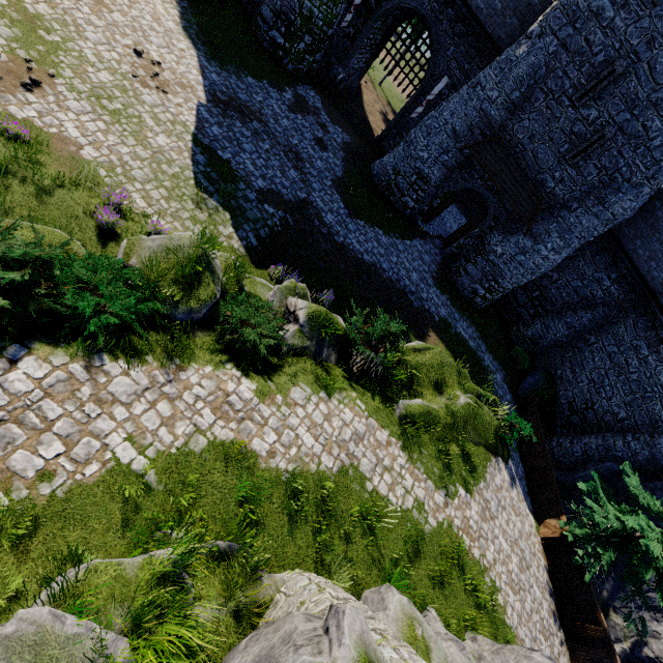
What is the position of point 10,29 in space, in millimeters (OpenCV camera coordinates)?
(-10012, -9430, 10352)

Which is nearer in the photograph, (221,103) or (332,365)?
(332,365)

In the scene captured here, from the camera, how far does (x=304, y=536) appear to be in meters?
7.23

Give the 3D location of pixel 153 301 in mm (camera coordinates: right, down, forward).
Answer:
(-3919, -651, 7312)

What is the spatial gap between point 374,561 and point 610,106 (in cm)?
2147

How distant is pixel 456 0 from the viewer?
708 inches

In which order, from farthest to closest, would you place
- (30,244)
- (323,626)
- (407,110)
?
(407,110)
(30,244)
(323,626)

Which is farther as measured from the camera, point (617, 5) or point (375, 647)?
point (617, 5)

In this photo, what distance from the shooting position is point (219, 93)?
1523 centimetres

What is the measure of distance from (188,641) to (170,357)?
4792mm

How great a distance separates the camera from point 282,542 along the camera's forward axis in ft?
22.7

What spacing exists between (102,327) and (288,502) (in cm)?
512

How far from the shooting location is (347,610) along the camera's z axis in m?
4.01

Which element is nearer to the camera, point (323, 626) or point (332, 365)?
point (323, 626)

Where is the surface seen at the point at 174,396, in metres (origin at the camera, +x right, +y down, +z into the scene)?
(-3.22, 1.33, 6.81)

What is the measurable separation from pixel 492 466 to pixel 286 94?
2202cm

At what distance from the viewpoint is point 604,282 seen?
822 inches

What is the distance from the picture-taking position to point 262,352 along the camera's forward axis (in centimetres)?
829

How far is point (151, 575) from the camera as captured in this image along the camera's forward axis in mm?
4730

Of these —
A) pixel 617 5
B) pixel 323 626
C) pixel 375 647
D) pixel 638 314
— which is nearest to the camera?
pixel 375 647

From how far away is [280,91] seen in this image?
62.6 ft

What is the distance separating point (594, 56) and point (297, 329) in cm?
1855

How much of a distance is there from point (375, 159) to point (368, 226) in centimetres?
755
